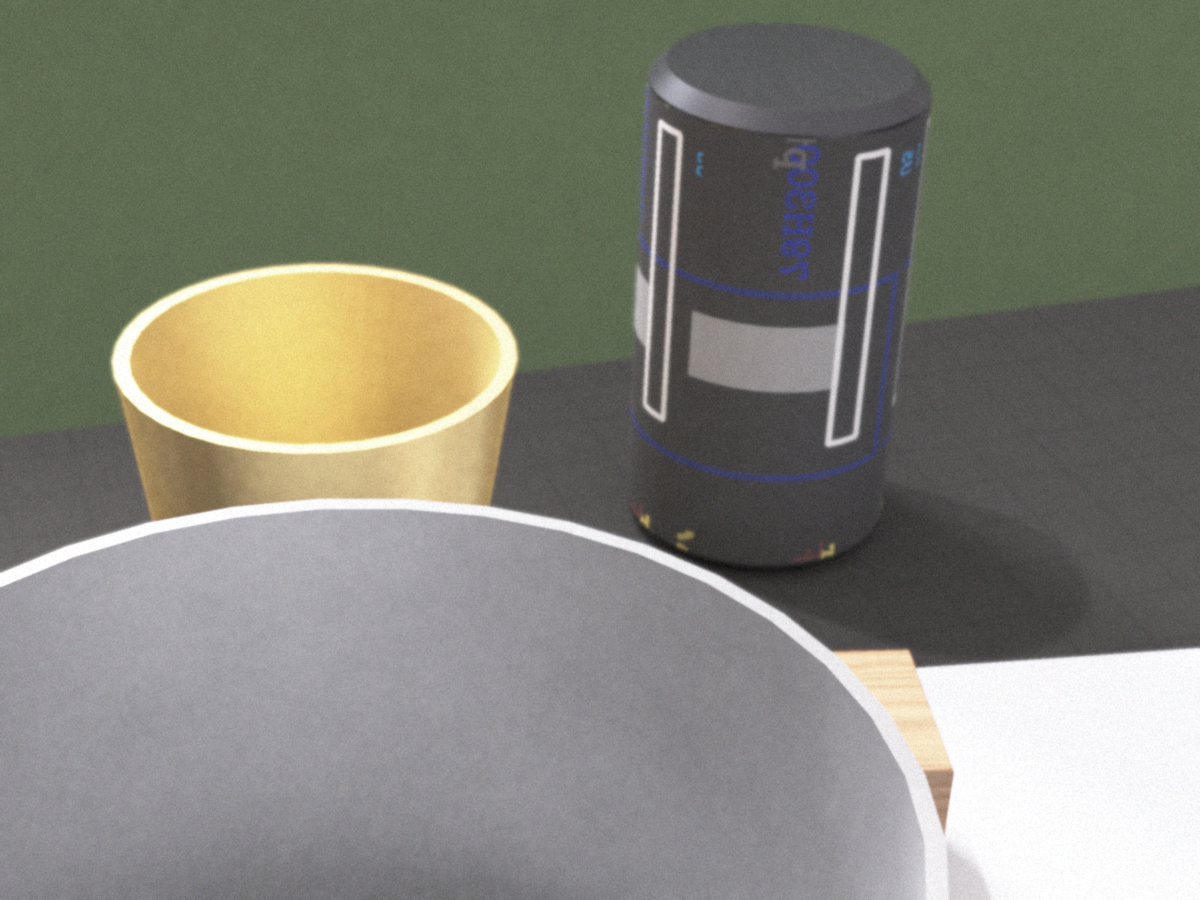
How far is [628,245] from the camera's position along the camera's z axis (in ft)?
2.931

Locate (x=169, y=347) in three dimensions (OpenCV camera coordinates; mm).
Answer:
(-92, -22, 454)

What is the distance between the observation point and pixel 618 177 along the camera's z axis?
87.6 centimetres

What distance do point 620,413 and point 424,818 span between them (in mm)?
213

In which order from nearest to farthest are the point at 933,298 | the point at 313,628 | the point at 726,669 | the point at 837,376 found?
the point at 726,669 < the point at 313,628 < the point at 837,376 < the point at 933,298

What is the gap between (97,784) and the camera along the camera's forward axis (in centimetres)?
37.8

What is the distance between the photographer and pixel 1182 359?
0.639m

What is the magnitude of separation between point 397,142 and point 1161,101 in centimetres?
34.8

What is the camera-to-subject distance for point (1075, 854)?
1.455ft

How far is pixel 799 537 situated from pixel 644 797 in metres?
0.150

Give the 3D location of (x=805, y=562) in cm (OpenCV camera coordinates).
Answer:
(5.1, 2.8, 52.7)

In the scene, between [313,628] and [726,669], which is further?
[313,628]

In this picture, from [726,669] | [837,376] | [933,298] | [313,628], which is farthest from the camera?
[933,298]

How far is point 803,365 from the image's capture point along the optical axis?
0.497 metres

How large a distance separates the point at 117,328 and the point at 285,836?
0.469 metres

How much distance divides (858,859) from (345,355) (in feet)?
0.632

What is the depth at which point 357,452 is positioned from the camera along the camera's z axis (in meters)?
0.405

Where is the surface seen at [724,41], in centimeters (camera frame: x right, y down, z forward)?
(3.0, -9.7, 50.6)

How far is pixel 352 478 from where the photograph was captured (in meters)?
0.408

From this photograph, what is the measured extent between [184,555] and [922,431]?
0.281 m

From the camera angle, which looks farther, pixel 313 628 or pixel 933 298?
pixel 933 298

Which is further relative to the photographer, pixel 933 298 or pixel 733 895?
pixel 933 298

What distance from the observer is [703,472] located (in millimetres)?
516
